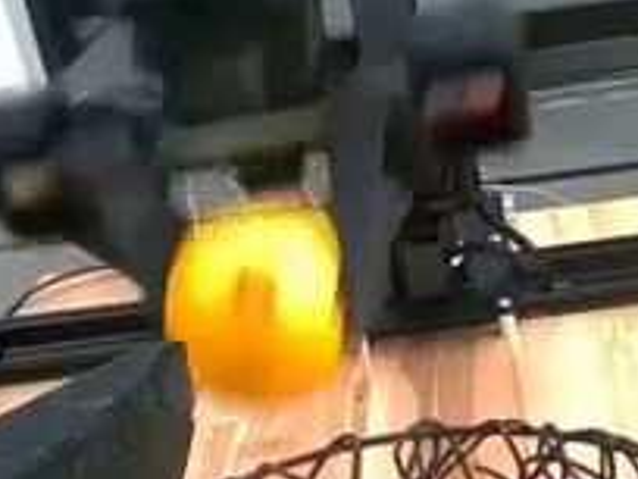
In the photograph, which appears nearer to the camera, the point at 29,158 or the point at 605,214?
the point at 29,158

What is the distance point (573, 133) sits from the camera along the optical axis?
3.34 metres

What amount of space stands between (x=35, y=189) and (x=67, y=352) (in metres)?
0.48

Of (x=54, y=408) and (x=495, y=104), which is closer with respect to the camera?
(x=54, y=408)

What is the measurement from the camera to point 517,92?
0.32 m

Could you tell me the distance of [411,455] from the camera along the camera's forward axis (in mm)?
442

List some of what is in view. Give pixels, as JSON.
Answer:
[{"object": "yellow-orange ball", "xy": [251, 302]}]

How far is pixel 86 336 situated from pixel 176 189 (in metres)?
0.52

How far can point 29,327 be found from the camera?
840mm

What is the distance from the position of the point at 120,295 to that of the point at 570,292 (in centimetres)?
38.4

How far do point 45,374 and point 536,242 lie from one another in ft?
1.29

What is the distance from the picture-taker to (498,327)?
28.34 inches

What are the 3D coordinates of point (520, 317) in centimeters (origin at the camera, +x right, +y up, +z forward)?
(14.9, -5.7, 72.8)

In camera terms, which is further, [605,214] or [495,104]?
[605,214]

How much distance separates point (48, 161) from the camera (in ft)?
1.08

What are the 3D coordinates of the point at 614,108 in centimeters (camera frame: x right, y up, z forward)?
(105.9, 46.9, 348.9)

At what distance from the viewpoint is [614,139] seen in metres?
3.21

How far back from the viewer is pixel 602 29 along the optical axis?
3.356ft
